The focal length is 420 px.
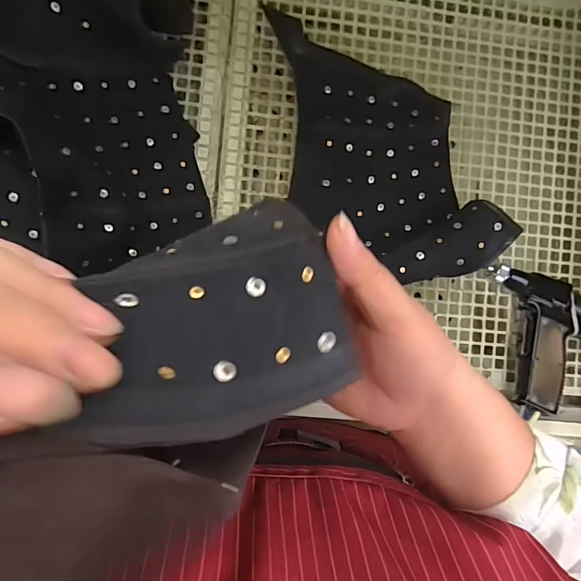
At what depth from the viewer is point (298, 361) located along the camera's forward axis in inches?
6.32

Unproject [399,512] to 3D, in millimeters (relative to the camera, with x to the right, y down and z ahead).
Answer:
(60, 123, 213)

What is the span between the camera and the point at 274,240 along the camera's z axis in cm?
17.7

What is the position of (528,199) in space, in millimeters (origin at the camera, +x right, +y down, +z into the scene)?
(255, -96, 435)

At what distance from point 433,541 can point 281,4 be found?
1.635 ft

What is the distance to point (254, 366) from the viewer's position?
0.148 metres

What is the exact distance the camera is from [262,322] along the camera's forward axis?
0.520 ft

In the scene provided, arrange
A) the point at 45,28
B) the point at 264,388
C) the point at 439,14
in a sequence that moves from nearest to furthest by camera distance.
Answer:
the point at 264,388, the point at 45,28, the point at 439,14

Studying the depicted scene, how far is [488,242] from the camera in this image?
0.371m

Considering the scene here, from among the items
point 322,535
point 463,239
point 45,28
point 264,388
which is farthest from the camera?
point 45,28

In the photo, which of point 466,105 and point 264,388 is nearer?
point 264,388

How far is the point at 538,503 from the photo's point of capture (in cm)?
21.0

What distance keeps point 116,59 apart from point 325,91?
19.7 cm

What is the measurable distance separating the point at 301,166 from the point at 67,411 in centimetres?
38.8

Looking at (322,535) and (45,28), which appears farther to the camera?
(45,28)

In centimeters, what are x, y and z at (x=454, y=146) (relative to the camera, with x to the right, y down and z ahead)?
(17.4, -14.8, 44.0)

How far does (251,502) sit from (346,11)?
0.476 metres

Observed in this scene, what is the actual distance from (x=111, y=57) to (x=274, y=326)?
38.4cm

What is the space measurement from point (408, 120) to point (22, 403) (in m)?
0.441

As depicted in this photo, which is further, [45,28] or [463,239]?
[45,28]

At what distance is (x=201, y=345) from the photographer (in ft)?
0.459

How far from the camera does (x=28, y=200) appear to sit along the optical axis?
393 mm

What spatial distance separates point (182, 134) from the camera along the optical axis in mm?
439
